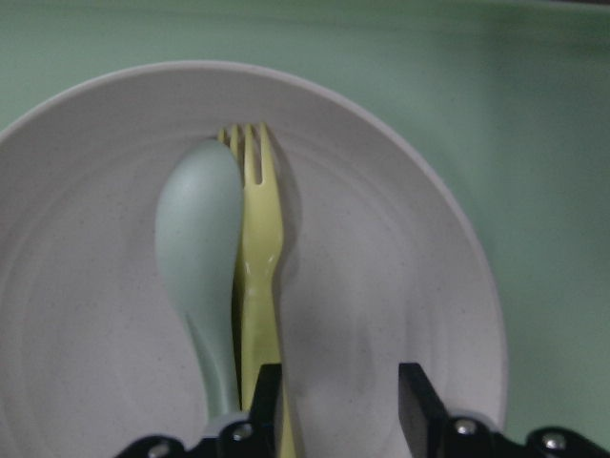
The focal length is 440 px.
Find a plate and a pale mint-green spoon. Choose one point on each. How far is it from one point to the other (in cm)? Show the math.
Plate: pixel (386, 281), depth ≈ 17.0 cm
Pale mint-green spoon: pixel (200, 209), depth ≈ 15.6 cm
Gap across the image ≈ 7.3 cm
Depth gap = 17.0 - 15.6 = 1.4 cm
Distance = sqrt(gap across the image^2 + depth gap^2) = sqrt(7.3^2 + 1.4^2) = 7.4 cm
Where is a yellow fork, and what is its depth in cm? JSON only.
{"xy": [263, 228], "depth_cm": 16.2}
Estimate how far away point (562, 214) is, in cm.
17.3
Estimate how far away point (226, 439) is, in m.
0.110
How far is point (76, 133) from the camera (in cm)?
15.5
